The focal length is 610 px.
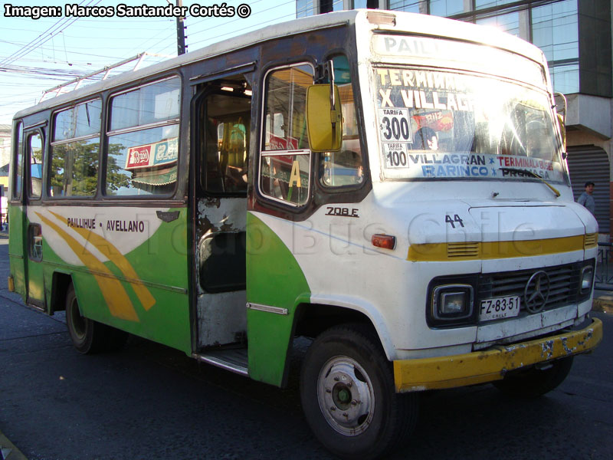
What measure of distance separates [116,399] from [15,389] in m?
1.08

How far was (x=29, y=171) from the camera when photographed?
26.2 ft

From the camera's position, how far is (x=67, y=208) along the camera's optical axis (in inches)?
277

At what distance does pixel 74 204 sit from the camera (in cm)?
687

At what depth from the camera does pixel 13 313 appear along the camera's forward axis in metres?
9.46

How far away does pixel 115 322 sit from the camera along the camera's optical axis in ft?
20.5

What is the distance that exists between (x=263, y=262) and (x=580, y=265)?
2222mm

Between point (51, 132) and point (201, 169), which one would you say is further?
point (51, 132)

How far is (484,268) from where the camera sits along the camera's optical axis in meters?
3.57

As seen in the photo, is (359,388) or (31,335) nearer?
(359,388)

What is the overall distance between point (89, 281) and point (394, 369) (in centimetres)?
432

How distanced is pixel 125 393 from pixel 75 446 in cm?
122

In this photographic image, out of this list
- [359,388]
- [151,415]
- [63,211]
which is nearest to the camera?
[359,388]

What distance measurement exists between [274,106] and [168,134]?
1.45m

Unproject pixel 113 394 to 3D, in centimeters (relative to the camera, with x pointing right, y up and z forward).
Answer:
(-174, -148, 550)

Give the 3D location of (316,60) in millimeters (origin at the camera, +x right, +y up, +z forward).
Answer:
(62, 1099, 3971)

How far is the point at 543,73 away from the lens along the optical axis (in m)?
4.84

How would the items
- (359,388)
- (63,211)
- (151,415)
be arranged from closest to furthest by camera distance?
1. (359,388)
2. (151,415)
3. (63,211)

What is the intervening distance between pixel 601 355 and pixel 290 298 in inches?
159

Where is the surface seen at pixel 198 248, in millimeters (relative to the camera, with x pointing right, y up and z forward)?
(-908, -151, 5109)

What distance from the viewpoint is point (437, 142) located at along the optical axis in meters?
3.89

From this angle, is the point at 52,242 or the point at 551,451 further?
the point at 52,242

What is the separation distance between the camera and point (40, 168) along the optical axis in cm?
776
